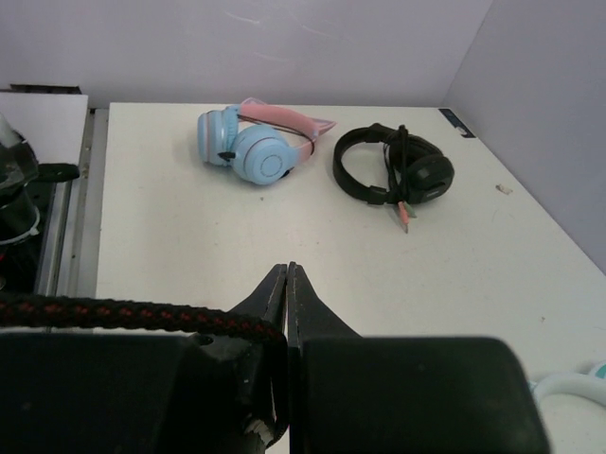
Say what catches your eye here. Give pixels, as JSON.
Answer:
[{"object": "blurred cable", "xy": [123, 315]}]

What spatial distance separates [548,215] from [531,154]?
11.3 cm

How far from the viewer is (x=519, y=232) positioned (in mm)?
589

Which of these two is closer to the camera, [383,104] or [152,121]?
[152,121]

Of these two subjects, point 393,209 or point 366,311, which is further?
point 393,209

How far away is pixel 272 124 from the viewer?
65.9 cm

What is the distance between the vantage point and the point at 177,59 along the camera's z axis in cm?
62.0

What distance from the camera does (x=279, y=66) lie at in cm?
67.9

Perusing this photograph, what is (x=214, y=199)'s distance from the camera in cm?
51.3

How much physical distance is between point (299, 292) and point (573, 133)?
2.197 ft

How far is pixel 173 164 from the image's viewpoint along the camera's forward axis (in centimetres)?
54.4

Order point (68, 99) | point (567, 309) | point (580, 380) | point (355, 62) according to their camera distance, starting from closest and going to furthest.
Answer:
point (580, 380) → point (567, 309) → point (68, 99) → point (355, 62)

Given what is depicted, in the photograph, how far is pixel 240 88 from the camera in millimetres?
689

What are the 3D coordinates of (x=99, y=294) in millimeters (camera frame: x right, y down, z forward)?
(-216, 66, 390)

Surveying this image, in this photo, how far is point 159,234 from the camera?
457 millimetres

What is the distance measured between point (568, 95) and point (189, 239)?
62.5cm

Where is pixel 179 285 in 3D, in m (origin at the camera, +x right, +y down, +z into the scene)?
(-0.139, 0.059, 0.416)

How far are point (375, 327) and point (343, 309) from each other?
0.042m
